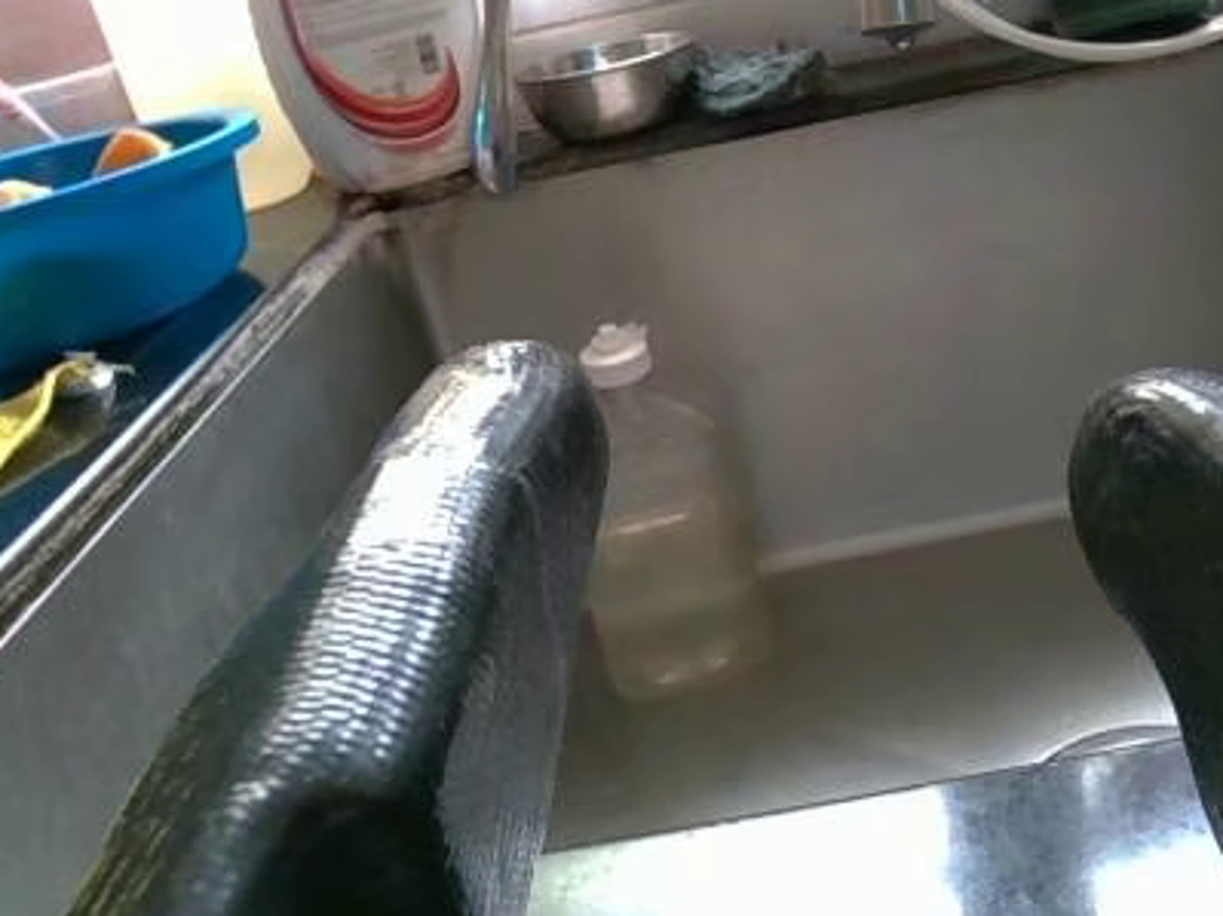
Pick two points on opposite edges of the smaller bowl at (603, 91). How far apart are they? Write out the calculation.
Actual size ≈ 7.3 cm
Endpoints: (530, 107), (692, 73)
Apparent size = √((692 − 530)² + (107 − 73)²) = 166 px
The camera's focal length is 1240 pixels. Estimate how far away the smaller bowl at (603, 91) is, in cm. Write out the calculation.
Depth = focal length × actual size / apparent size = 1240 × 7.3 / 166 = 54.5 cm
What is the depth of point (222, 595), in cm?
34.0
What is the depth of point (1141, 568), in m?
0.094
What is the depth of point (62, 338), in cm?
40.5
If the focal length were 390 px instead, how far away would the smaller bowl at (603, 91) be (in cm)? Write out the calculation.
Depth = focal length × actual size / apparent size = 390 × 7.3 / 166 = 17.2 cm
